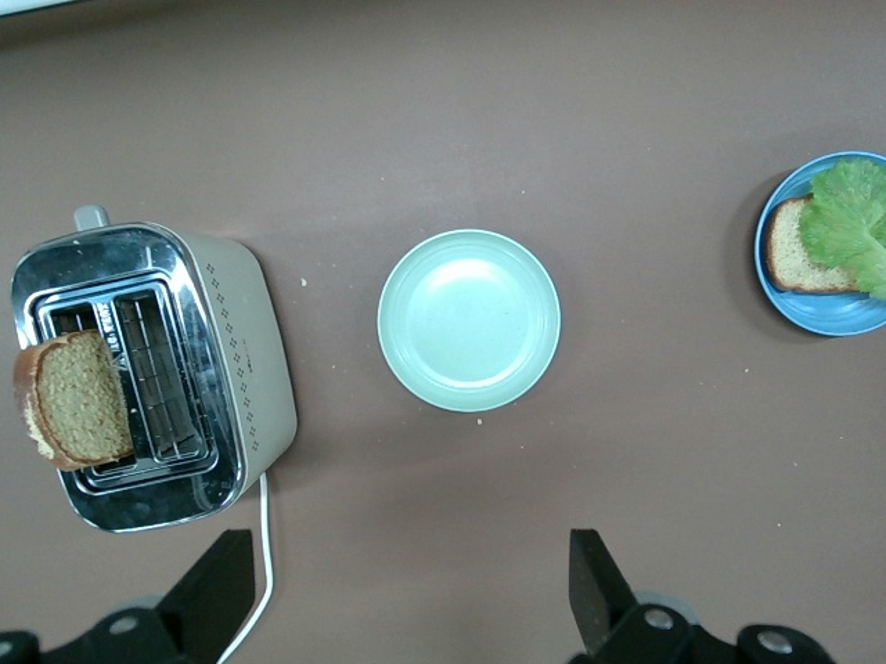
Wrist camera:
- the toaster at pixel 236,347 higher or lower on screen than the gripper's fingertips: higher
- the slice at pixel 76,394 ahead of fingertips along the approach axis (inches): 10
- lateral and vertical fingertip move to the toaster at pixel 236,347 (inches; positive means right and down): (-7, -1)
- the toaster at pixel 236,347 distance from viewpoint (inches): 18
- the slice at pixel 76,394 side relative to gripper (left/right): left
